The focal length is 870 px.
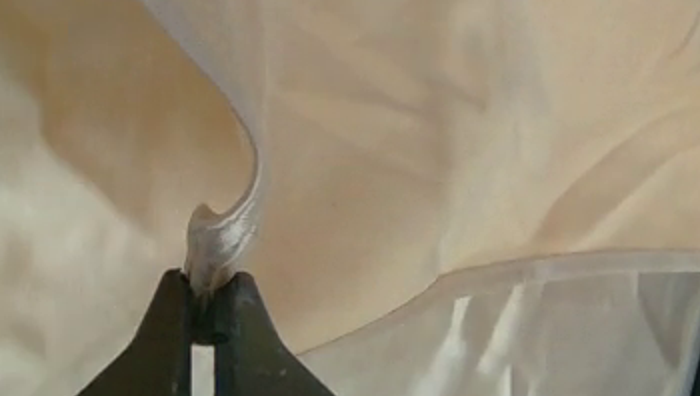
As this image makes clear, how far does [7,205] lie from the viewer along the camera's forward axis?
0.680 feet

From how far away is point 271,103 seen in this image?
255 millimetres

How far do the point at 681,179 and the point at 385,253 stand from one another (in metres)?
0.15

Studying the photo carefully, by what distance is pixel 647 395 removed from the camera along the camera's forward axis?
54.9cm

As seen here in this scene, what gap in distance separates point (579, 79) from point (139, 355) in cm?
27.2

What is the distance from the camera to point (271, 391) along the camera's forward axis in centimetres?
9.2

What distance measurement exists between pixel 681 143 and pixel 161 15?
0.25 m

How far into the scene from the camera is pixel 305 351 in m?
0.31

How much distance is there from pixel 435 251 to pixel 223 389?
22.5 cm

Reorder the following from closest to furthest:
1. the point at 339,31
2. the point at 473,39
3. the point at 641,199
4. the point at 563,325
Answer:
the point at 339,31
the point at 473,39
the point at 641,199
the point at 563,325

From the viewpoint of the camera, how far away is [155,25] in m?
0.22

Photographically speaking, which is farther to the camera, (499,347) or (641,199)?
(499,347)

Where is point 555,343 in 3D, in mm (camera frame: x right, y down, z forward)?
(98, 71, 445)

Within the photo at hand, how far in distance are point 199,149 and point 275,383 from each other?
153 mm

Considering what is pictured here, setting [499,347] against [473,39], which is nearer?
[473,39]

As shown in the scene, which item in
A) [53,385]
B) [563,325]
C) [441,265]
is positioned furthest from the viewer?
[563,325]

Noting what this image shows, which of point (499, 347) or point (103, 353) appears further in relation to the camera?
point (499, 347)

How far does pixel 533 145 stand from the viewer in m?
0.33

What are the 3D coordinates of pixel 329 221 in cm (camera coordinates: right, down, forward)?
(-0.8, 0.7, 28.1)

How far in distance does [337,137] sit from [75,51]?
0.309ft

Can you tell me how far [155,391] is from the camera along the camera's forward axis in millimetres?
90

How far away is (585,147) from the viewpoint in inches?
13.93

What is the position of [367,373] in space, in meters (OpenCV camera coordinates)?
(0.005, 0.068, 0.345)
